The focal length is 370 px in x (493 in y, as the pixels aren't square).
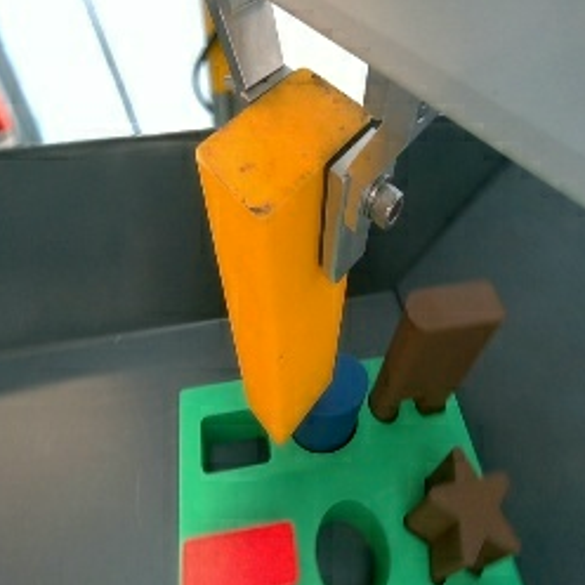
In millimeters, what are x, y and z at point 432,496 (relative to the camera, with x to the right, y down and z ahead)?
(87, 94, 226)

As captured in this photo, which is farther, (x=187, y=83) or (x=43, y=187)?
(x=187, y=83)

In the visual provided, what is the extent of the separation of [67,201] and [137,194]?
0.188ft

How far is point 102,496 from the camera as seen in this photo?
307mm

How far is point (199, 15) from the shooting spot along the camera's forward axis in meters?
0.326

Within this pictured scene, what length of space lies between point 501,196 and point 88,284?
15.94 inches

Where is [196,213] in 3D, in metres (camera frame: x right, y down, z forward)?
(-0.087, -0.054, 0.334)

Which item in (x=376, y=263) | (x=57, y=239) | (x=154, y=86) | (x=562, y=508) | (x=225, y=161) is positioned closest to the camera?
(x=225, y=161)

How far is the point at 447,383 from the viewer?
0.906 feet

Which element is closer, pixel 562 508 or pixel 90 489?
pixel 562 508

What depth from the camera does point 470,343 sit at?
0.241 meters

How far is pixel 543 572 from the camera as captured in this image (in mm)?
273

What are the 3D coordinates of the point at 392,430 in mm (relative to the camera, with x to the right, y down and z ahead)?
(81, 84, 298)

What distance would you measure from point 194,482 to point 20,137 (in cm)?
27.8

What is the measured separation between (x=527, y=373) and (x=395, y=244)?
0.502 feet

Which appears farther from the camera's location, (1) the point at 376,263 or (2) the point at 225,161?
(1) the point at 376,263

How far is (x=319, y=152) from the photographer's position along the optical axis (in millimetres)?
118

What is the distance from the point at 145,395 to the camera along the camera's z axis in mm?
350

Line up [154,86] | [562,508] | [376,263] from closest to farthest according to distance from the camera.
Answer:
[562,508], [154,86], [376,263]

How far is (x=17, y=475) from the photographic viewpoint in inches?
12.18

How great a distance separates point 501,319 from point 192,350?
0.276 meters

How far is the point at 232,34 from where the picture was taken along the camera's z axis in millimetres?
117

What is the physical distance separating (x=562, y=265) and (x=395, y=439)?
0.181 m
